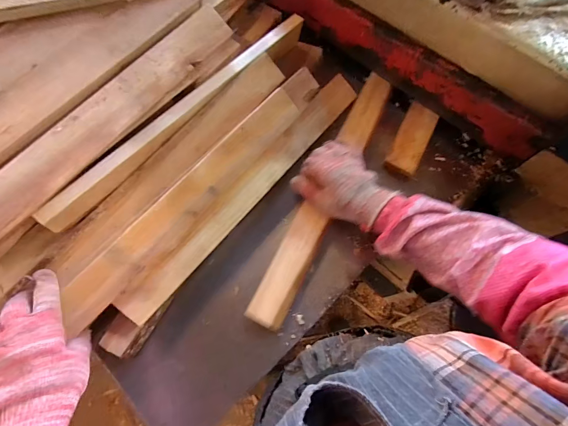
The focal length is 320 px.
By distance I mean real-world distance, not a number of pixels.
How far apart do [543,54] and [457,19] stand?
0.356 ft

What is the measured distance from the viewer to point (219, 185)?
0.427m

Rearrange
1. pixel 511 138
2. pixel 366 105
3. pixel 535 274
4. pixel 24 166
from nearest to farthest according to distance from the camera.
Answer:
pixel 535 274 < pixel 24 166 < pixel 511 138 < pixel 366 105

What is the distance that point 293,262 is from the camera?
0.448 m

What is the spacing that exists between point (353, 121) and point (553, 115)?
25.6cm

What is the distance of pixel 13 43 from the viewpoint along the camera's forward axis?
0.356 metres

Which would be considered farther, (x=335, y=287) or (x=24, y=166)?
(x=335, y=287)

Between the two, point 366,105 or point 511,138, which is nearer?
point 511,138

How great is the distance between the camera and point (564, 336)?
20.7cm

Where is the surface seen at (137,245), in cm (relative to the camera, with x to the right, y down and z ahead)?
(-18.0, 4.0, 39.2)

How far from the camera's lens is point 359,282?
1.266 metres

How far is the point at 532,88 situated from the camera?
1.324 ft

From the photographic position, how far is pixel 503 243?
0.327 m

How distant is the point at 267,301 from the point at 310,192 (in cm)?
16.4

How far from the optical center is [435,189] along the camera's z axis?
1.643ft

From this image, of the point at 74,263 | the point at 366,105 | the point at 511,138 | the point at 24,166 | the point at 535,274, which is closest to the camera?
the point at 535,274

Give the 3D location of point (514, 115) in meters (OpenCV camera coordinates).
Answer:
(0.299, -0.126, 0.413)

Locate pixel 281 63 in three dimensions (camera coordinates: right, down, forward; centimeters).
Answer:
(-0.4, -26.4, 56.3)

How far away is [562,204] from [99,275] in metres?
0.653

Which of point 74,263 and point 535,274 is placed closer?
point 535,274

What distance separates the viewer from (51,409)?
0.298 m

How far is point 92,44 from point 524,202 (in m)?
0.655

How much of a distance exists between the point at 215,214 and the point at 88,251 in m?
0.166
